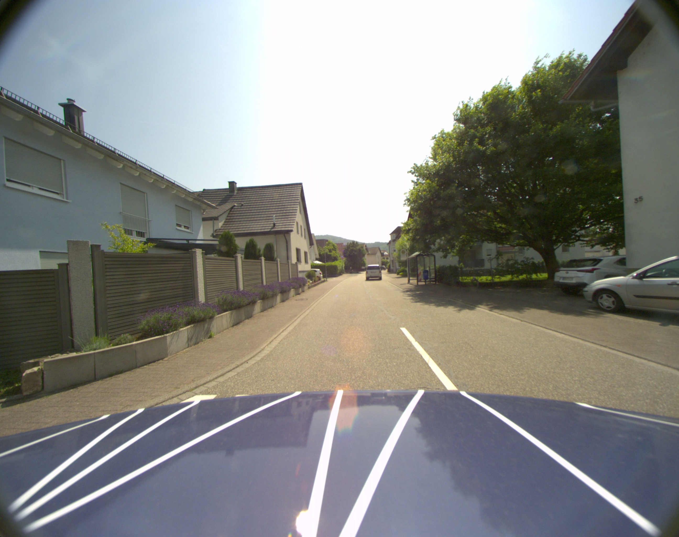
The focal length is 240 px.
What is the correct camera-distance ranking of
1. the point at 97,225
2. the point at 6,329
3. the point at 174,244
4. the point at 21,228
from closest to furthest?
the point at 6,329
the point at 21,228
the point at 97,225
the point at 174,244

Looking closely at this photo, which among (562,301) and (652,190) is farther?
(562,301)

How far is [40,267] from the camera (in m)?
6.83

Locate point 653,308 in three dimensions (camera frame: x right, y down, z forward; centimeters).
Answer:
(685, 82, 522)

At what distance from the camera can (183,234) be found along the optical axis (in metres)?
13.2

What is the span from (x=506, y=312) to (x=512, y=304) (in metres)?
1.34

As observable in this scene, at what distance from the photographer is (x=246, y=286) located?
9158mm

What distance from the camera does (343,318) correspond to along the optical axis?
799 centimetres

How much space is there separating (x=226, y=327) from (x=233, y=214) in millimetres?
16395

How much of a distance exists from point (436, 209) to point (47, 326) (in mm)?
13463

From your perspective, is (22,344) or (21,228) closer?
(22,344)

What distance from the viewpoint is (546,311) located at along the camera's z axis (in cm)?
738

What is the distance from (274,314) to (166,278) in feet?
13.1

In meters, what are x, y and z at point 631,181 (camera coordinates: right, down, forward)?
(8.61, -2.64, 7.07)

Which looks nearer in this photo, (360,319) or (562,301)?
(360,319)

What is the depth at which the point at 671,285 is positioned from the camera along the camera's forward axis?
16.3ft

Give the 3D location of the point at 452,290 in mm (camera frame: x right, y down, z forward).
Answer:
(6626, 1119, 14183)

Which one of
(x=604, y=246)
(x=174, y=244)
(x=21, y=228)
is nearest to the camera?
(x=21, y=228)

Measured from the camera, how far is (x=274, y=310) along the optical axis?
9.83m

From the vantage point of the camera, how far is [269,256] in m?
12.8

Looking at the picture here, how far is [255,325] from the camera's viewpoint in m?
7.25

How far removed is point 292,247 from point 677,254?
17922 millimetres

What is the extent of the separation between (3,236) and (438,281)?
20.7 meters
